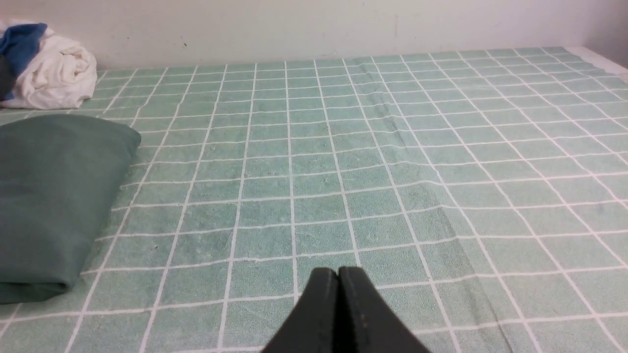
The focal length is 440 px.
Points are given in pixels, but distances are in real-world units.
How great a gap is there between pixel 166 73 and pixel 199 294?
0.50 m

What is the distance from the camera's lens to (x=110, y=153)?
0.42m

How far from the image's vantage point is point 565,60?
2.386 feet

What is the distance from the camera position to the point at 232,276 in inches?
13.11

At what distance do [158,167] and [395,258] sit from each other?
0.878 ft

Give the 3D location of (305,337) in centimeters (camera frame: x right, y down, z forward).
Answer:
(-0.3, 2.8, 8.1)

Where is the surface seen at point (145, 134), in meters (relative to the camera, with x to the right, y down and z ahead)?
(-0.210, -0.060, 0.529)

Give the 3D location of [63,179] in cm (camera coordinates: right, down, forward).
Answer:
(-20.8, -0.4, 35.9)

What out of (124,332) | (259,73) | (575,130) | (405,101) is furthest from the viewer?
(259,73)

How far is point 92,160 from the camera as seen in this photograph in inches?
15.52

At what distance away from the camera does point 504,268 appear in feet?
1.09

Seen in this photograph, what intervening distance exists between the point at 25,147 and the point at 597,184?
1.697 feet

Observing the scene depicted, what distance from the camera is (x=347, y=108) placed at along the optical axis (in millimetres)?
592

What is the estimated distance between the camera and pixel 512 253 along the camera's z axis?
13.70 inches

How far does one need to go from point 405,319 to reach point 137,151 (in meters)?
0.35

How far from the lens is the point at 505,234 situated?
0.37 metres

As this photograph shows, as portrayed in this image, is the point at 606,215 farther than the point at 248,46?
No

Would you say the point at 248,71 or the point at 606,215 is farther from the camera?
the point at 248,71

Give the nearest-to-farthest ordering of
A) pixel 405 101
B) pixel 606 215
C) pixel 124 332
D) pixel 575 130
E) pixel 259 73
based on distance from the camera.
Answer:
pixel 124 332 < pixel 606 215 < pixel 575 130 < pixel 405 101 < pixel 259 73

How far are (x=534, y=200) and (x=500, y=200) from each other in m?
0.03

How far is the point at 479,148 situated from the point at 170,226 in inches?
13.02

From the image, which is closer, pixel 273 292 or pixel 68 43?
pixel 273 292

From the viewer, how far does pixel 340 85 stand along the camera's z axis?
66.4cm
